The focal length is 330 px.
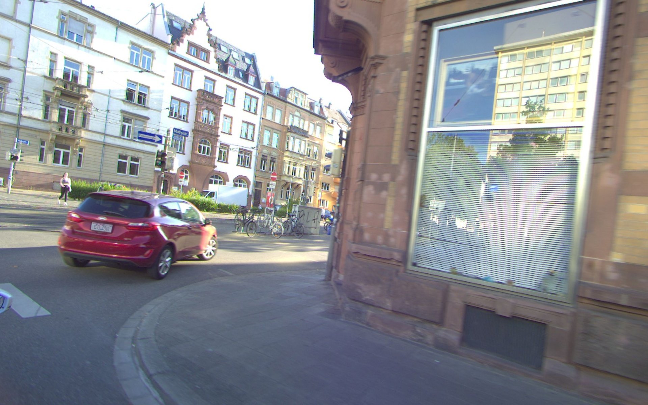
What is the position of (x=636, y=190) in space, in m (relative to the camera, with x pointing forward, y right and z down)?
(3.07, 2.86, -0.19)

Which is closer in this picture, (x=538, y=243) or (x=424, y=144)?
(x=538, y=243)

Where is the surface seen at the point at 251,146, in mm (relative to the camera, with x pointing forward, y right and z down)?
(48486, -10813, -9159)

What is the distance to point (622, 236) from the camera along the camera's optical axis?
3.11 meters

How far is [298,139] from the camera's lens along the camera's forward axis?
54.0 meters

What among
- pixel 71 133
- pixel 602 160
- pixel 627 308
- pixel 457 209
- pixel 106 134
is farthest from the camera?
pixel 106 134

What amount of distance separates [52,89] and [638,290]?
41743 mm

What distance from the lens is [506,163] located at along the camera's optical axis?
3.94m

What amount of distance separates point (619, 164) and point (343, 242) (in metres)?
4.32

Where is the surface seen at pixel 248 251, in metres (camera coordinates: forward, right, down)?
(11.12, -2.57, 1.29)

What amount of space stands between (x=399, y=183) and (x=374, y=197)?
39 cm

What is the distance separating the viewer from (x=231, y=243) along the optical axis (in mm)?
12428

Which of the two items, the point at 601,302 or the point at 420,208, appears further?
the point at 420,208

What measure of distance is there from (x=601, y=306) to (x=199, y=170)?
1724 inches

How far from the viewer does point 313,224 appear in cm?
2044

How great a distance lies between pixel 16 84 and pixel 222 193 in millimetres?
20459

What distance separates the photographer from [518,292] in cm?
358

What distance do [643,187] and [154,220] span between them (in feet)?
21.0

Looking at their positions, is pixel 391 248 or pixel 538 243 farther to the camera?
pixel 391 248

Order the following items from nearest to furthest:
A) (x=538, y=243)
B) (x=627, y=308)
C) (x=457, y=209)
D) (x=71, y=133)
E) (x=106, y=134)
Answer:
(x=627, y=308) < (x=538, y=243) < (x=457, y=209) < (x=71, y=133) < (x=106, y=134)

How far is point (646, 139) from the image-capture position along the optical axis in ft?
10.1

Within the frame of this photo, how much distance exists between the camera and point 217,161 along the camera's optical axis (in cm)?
4469

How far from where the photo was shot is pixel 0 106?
95.3 feet
